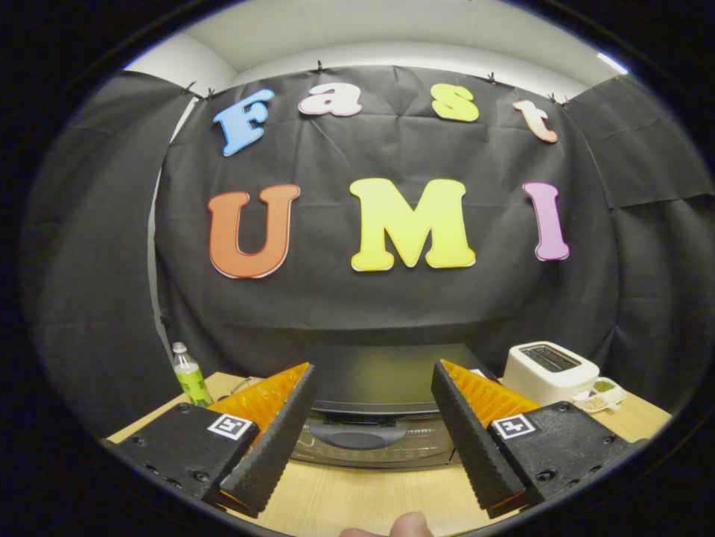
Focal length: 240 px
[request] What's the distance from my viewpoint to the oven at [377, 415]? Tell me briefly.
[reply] Roughly 21.7 centimeters.
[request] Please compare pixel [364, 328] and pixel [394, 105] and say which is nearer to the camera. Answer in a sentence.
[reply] The nearer one is pixel [364, 328].
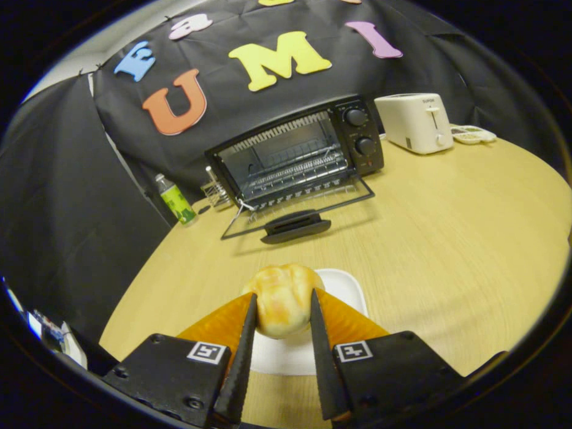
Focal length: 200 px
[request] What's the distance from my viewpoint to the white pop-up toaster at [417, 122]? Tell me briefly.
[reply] Roughly 30.8 centimeters.
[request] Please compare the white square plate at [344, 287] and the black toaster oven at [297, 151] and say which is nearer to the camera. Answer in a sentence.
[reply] The nearer one is the white square plate.
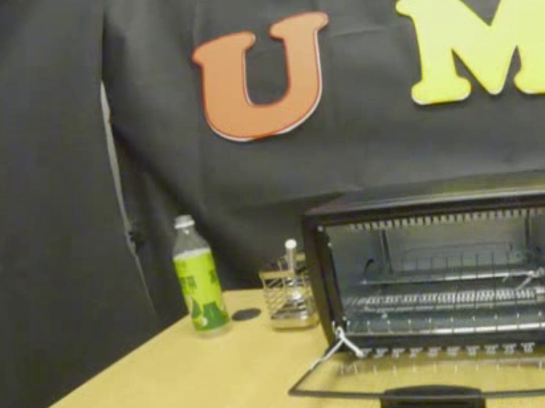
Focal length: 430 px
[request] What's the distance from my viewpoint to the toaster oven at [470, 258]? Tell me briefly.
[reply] Roughly 54.8 centimeters.
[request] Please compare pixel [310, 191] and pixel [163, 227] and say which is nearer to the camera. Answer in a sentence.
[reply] The nearer one is pixel [310, 191].
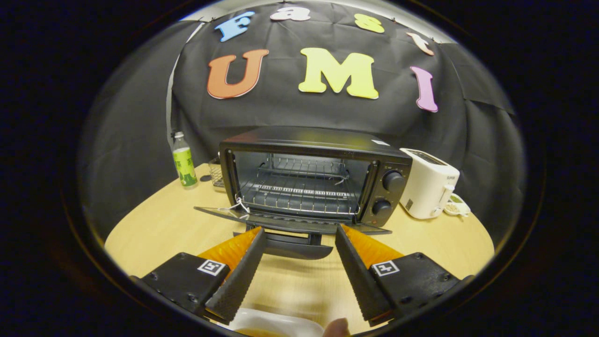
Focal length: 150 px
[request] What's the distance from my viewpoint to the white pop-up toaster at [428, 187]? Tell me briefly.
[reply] Roughly 25.6 centimeters.
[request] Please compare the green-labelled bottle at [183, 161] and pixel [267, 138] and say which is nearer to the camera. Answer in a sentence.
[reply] The nearer one is pixel [267, 138].
